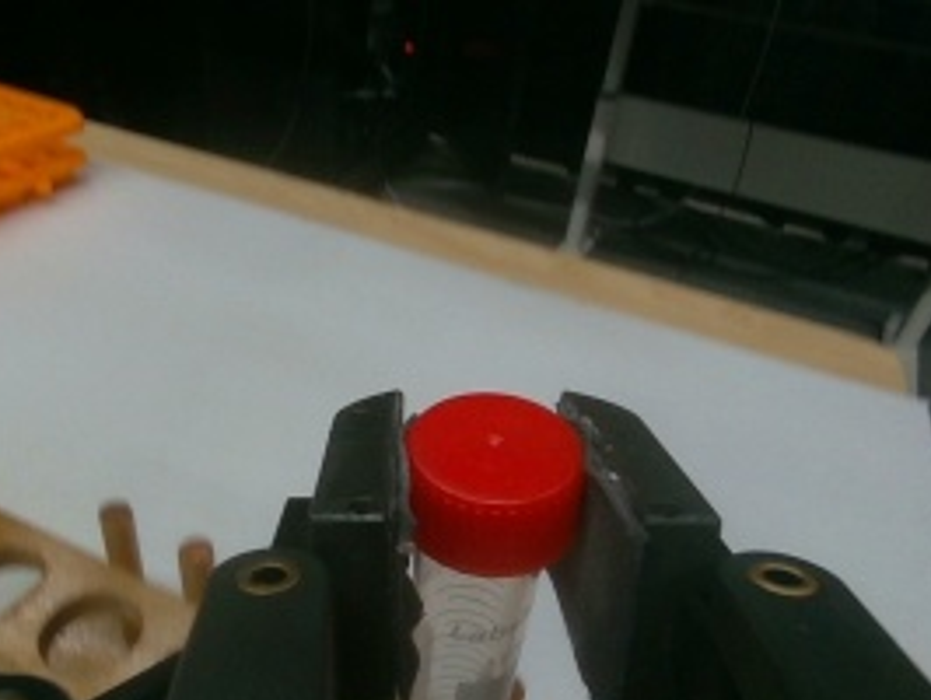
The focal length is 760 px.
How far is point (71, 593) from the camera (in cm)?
18.0
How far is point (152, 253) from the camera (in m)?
0.478
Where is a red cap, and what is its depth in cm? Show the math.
Pixel: (526, 481)
Endpoints: (411, 484), (582, 484)
Size in pixels = 582 - 411 = 171 px
True size ≈ 1.9 cm
Distance = focal length · true size / size in pixels = 760 · 1.9 / 171 = 8.4 cm
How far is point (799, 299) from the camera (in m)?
1.786
